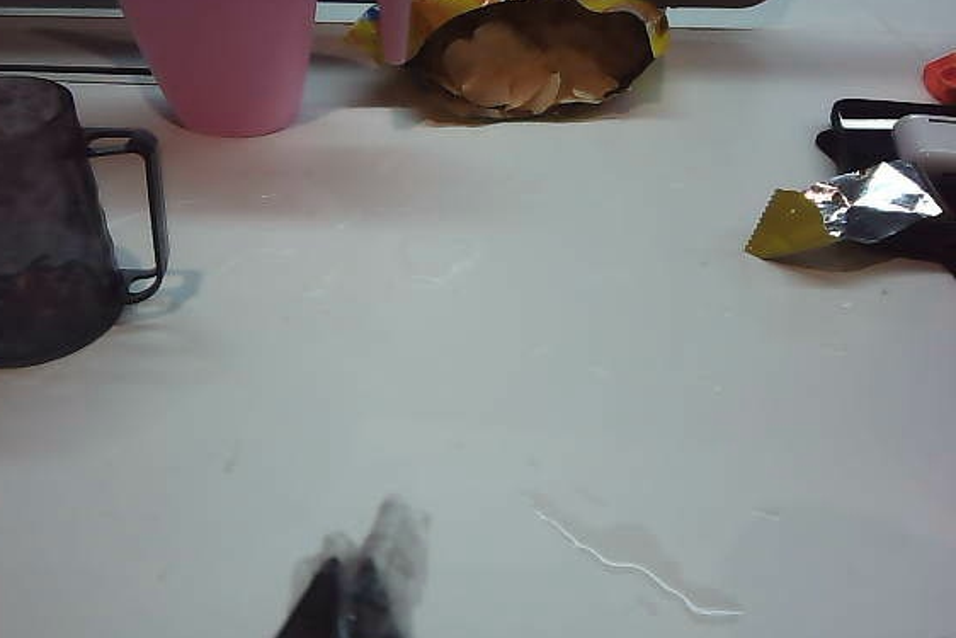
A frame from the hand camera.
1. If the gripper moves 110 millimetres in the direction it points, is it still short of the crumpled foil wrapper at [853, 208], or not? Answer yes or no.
yes
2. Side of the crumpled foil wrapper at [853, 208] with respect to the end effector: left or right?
right
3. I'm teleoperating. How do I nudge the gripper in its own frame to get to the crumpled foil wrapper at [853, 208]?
right by 207 millimetres / down by 84 millimetres / forward by 271 millimetres
